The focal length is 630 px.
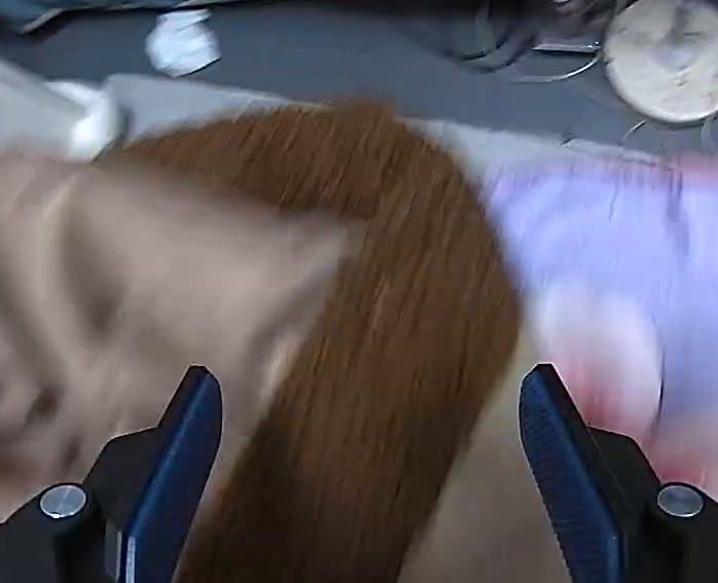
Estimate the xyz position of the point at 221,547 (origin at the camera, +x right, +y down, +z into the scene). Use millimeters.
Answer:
(-28, 53, 121)

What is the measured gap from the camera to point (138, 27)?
1.06 m

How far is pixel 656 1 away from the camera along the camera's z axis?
0.66 metres

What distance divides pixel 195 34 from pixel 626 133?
28.03 inches

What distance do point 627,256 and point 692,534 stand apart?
0.371ft

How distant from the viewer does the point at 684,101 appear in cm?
64.4

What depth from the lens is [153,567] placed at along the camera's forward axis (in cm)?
7.7

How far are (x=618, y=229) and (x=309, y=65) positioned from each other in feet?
2.60

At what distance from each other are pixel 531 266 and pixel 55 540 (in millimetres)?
145

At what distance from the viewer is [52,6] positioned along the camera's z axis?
3.567ft

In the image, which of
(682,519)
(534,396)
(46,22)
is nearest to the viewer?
(682,519)

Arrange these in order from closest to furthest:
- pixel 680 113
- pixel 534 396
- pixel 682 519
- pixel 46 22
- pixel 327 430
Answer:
1. pixel 682 519
2. pixel 534 396
3. pixel 327 430
4. pixel 680 113
5. pixel 46 22

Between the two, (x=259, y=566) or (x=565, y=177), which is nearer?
(x=259, y=566)

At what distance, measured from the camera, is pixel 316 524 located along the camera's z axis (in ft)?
0.41

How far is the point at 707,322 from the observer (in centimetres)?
15.5

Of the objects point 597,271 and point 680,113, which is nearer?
point 597,271

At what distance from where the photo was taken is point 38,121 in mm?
949

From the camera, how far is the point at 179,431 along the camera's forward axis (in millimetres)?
96

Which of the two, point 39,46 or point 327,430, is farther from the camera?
point 39,46

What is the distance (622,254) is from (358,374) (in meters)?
0.09

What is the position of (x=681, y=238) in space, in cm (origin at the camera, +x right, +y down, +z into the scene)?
(9.2, -1.3, 16.3)

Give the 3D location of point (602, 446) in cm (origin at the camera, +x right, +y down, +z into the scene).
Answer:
(3.7, 2.5, 9.0)
